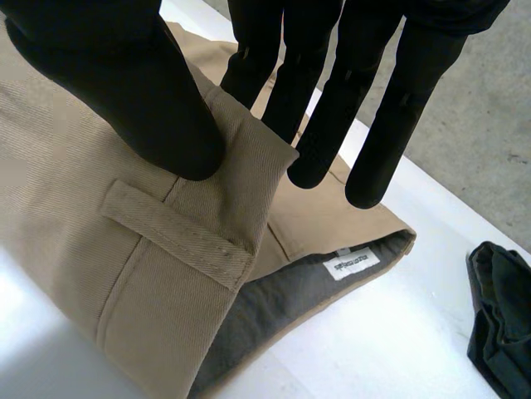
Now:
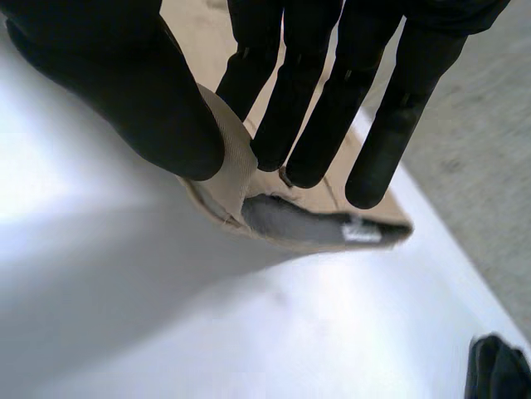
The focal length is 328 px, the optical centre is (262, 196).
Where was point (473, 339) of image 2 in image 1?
[468, 254]
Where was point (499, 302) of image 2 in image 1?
[484, 216]
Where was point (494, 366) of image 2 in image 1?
[492, 269]
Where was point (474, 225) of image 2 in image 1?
[439, 150]
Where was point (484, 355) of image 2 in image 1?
[481, 263]
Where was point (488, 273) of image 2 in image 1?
[465, 191]
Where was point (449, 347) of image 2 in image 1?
[447, 267]
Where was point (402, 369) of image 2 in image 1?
[405, 298]
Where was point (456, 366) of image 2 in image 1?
[459, 282]
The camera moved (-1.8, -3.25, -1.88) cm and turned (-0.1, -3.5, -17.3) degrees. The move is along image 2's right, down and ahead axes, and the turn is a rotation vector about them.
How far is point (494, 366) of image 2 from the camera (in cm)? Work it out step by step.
In image 1: (492, 269)
Lens distortion: small
Corrected for the turn = (492, 269) rotated by (0.1, 3.5, 17.3) degrees = (489, 343)
Shift in y = 343 - 366 = -23 px
Pixels from centre = 343 - 196 = 147 px
Depth = (focal length × move down - pixels from centre × move ahead) / shift = (328 × (-3.25) - 147 × (-1.88)) / (-23) = (-1066 - (-276.36)) / (-23) = -789.64 / (-23) = 34.3 cm
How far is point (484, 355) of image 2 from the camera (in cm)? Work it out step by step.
In image 1: (481, 263)
Lens distortion: small
Corrected for the turn = (481, 263) rotated by (0.1, 3.5, 17.3) degrees = (479, 333)
Shift in y = 333 - 355 = -22 px
Pixels from centre = 333 - 196 = 137 px
Depth = (focal length × move down - pixels from centre × move ahead) / shift = (328 × (-3.25) - 137 × (-1.88)) / (-22) = (-1066 - (-257.56)) / (-22) = -808.44 / (-22) = 36.7 cm
